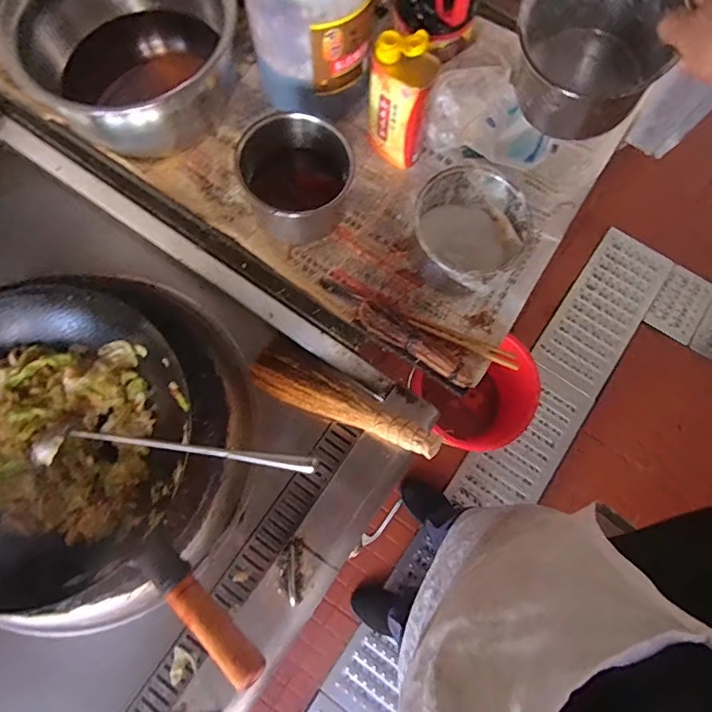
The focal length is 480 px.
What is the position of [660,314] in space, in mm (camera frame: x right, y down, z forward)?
(1040, -143, 1642)

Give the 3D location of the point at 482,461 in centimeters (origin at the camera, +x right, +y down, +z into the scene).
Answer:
(39.2, 32.8, 149.7)

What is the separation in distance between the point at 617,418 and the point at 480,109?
1177 millimetres

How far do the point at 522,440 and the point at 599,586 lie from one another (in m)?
1.310

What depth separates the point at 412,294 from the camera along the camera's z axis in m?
0.702

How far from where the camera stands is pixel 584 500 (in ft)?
4.683

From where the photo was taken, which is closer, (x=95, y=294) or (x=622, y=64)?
(x=622, y=64)

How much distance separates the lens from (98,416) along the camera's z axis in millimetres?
709

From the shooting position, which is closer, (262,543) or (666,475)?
(262,543)

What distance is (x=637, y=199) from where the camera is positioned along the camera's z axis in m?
1.576

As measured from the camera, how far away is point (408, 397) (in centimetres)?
72.4

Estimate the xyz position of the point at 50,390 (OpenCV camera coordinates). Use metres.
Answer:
(-0.435, 0.050, 0.685)

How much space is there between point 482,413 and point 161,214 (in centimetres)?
106.4

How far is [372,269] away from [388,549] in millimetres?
1015

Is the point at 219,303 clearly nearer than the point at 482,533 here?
No

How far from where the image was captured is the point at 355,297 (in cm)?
68.7

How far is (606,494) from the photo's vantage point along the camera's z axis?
1.421 meters

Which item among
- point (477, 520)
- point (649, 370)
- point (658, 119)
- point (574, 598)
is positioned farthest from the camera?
point (649, 370)

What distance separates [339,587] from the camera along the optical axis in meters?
1.391

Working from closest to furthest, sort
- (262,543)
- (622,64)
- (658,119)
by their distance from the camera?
(622,64)
(262,543)
(658,119)

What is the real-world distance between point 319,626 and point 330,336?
102.1 cm

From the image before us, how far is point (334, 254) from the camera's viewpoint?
2.333 ft

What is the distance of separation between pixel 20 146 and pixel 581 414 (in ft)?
5.177
